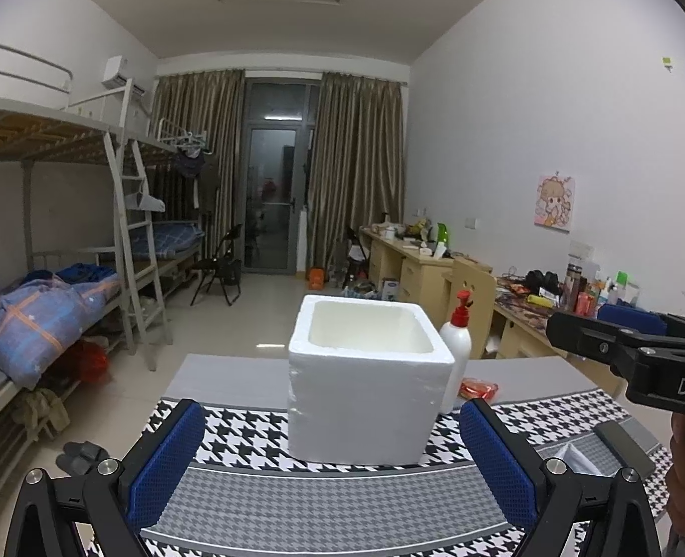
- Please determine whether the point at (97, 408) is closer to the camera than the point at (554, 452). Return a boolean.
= false
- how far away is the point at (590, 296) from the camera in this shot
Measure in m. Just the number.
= 1.05
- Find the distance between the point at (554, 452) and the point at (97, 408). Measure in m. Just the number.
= 1.89
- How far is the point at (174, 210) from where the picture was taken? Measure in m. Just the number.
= 3.45
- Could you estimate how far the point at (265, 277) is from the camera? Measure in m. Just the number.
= 3.90
